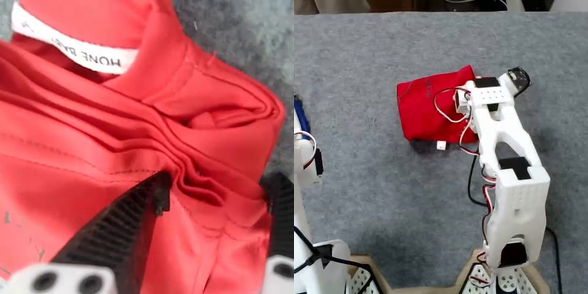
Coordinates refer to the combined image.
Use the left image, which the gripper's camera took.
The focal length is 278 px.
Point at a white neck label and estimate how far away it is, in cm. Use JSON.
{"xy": [72, 43], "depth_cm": 9.7}
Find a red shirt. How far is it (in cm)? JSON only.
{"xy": [106, 141], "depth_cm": 12.1}
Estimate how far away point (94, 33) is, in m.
0.095
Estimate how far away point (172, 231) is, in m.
0.129
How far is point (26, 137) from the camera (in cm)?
12.7
